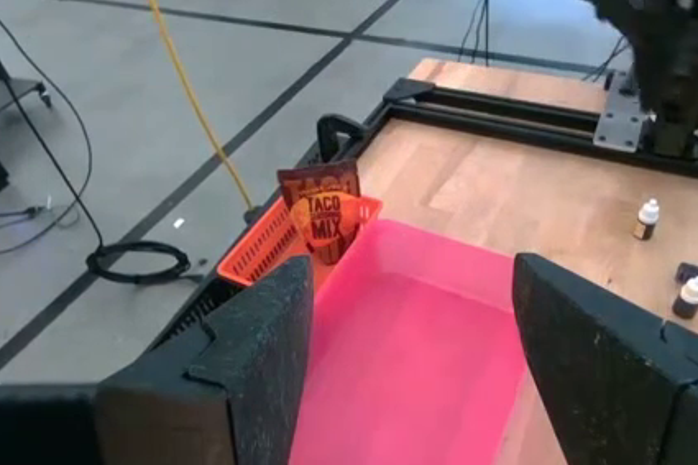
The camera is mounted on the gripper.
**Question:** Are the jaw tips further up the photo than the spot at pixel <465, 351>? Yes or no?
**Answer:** Yes.

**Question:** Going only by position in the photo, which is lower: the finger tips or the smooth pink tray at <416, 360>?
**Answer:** The smooth pink tray at <416, 360>.

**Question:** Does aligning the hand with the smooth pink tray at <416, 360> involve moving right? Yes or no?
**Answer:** Yes.

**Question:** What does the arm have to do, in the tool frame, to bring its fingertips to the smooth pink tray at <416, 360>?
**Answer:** Right: 3.9 cm / down: 26.4 cm / forward: 30.2 cm.

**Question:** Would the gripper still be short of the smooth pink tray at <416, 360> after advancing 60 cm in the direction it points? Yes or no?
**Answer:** No.

